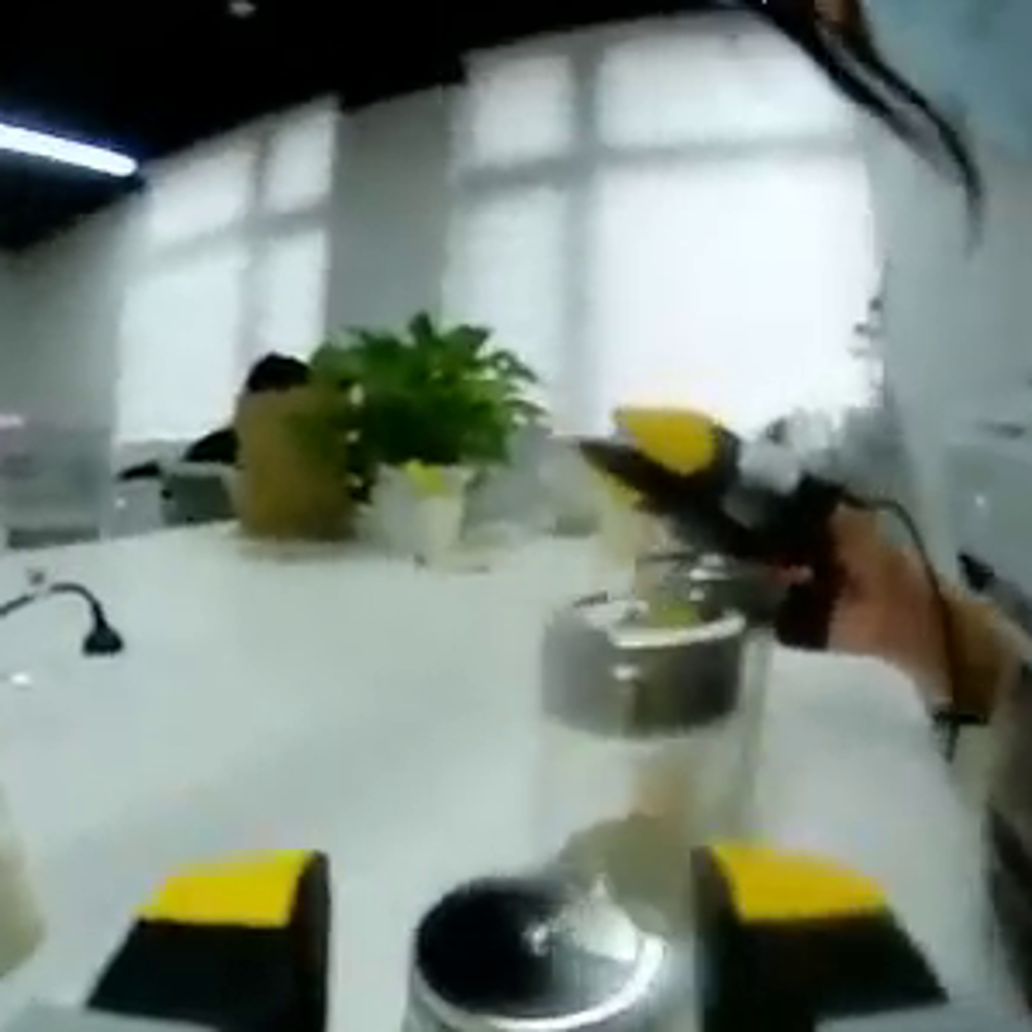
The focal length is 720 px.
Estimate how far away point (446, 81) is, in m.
2.787
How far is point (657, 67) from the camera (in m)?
2.413
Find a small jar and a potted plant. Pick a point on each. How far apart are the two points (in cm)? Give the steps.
Small jar: pixel (640, 674), depth ≈ 17.1 cm
Potted plant: pixel (433, 398), depth ≈ 106.4 cm
Difference across the image ≈ 28.3 cm
Depth difference = 106.4 - 17.1 = 89.3 cm
Total distance = √(difference across the image² + depth difference²) = √(28.3² + 89.3²) = 93.7 cm
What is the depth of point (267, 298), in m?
3.394
